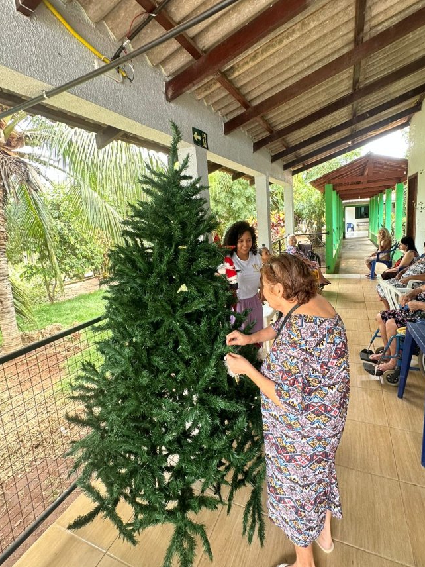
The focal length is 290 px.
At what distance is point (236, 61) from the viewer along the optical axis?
2582 mm

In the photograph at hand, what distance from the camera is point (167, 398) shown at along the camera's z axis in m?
1.19

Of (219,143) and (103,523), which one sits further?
(219,143)

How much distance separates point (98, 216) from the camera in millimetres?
4658

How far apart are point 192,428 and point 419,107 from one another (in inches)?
294

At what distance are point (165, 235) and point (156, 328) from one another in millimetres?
375

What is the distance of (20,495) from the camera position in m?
3.47

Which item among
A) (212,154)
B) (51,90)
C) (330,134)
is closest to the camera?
(51,90)

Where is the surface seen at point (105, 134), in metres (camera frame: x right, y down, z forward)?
(-1.03, -1.46, 2.79)

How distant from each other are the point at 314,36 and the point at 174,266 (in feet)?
9.03

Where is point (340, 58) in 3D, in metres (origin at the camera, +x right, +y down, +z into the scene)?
(1.32, -2.33, 2.87)

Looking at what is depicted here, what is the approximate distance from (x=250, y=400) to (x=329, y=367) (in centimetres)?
47

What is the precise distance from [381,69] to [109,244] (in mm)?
5291

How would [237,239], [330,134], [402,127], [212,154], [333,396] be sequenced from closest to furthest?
1. [333,396]
2. [237,239]
3. [212,154]
4. [330,134]
5. [402,127]

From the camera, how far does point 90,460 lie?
1.30 meters

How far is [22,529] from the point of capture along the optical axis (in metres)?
2.93

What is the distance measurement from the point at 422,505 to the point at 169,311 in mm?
1831

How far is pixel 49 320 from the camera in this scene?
9.00 m

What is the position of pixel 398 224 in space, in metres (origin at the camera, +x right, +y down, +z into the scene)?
(5.40, -1.74, 8.27)

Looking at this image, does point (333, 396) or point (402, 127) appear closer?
point (333, 396)

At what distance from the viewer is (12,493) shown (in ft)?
11.6

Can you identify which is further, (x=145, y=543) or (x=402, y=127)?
(x=402, y=127)

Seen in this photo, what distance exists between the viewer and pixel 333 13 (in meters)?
2.28
